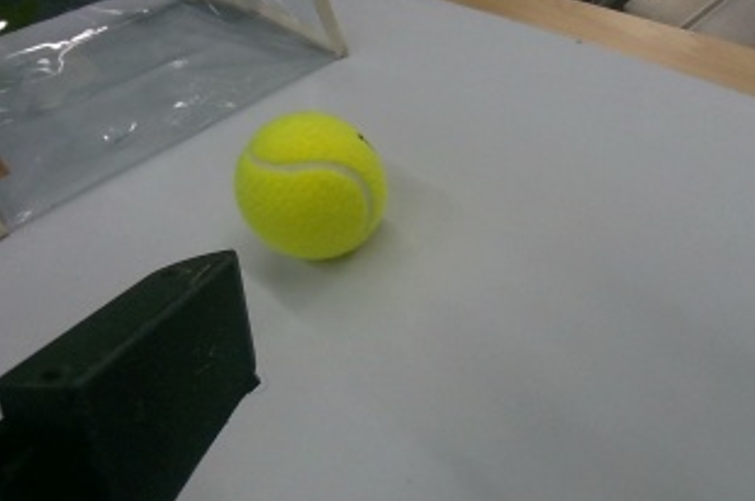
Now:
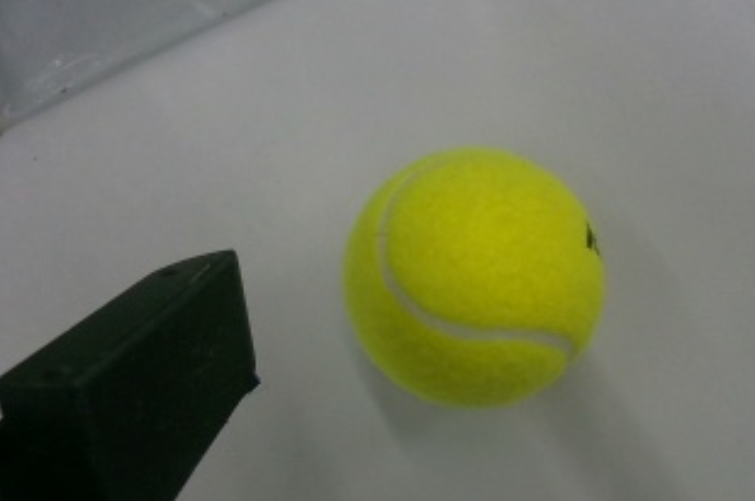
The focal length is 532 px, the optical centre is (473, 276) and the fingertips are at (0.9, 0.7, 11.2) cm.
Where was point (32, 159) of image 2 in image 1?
[26, 252]
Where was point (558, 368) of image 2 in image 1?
[357, 191]
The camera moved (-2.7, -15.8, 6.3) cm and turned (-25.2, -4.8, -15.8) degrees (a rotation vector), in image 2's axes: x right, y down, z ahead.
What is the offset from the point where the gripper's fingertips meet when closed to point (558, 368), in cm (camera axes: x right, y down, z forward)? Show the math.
In image 1: (357, 191)
Lens distortion: small
With the camera's turn undone = (357, 191) rotated by (25.2, 4.8, 15.8) degrees = (453, -111)
Disparity in y = -111 - 368 = -479 px
Pixels from centre = -111 - 276 = -387 px
Depth = (focal length · move down - pixels from centre · move ahead) / disparity = (532 · (-15.8) - (-387) · 6.3) / (-479) = (-8405.6 - (-2438.1)) / (-479) = -5967.5 / (-479) = 12.5 cm
Right of the camera = (x - centre x) · depth / focal length = (558 - 473) · 12.5 / 532 = 2.0 cm
Down from the camera = (y - centre y) · depth / focal length = (368 - 276) · 12.5 / 532 = 2.2 cm
Offset = (right, down, depth) - fingertips = (2.0, 2.2, 12.5) - (0.9, 0.7, 11.2) = (1.1, 1.5, 1.3) cm
Between the fingers? no
